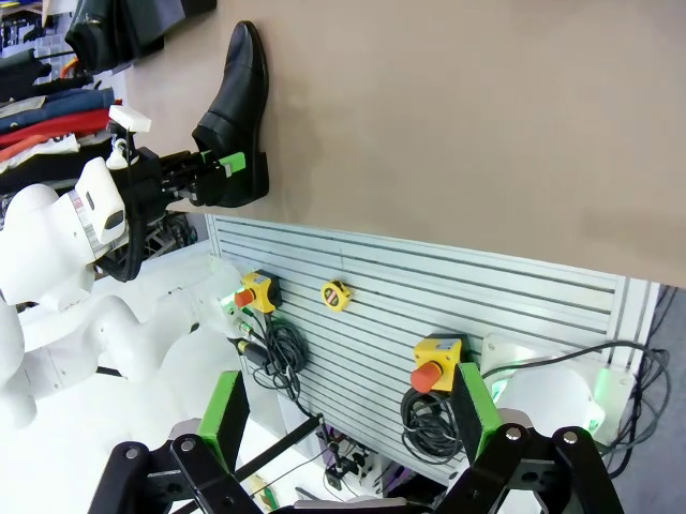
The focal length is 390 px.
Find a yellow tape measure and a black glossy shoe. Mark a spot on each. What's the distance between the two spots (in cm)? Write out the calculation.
Yellow tape measure: pixel (337, 295), depth ≈ 75.1 cm
Black glossy shoe: pixel (227, 131), depth ≈ 48.6 cm
Gap across the image ≈ 27.7 cm
Depth gap = 75.1 - 48.6 = 26.5 cm
Straight-line distance = sqrt(gap across the image^2 + depth gap^2) = sqrt(27.7^2 + 26.5^2) = 38.3 cm
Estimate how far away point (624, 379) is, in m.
0.417
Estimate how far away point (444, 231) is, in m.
0.404
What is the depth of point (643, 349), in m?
0.391
